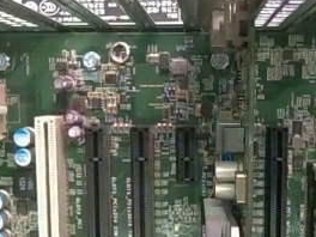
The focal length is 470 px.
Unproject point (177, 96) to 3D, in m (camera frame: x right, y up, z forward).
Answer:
(0.009, 0.010, 0.218)

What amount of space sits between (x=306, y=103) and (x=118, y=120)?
8.7 cm

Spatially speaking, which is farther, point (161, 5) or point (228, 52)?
point (228, 52)

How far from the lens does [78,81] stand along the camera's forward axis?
221mm

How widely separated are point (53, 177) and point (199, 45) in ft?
0.29

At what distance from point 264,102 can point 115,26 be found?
0.07 m

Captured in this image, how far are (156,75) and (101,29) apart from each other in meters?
0.03

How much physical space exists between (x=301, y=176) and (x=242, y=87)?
0.05 meters

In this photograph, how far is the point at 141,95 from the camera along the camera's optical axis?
8.63 inches

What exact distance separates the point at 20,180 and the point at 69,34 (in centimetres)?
7.1

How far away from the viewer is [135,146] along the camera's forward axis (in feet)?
0.72

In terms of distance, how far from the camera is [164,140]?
0.718 ft

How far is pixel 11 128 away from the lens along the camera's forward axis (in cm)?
22.4

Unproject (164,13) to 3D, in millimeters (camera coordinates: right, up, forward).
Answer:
(3, 41, 186)

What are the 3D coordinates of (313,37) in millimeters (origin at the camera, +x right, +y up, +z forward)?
(70, 37, 210)

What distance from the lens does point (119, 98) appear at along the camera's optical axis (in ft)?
0.72

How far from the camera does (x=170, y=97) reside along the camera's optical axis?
0.22 metres

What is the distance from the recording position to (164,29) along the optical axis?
0.21 meters

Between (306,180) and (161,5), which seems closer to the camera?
(161,5)

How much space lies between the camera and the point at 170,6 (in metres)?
0.17
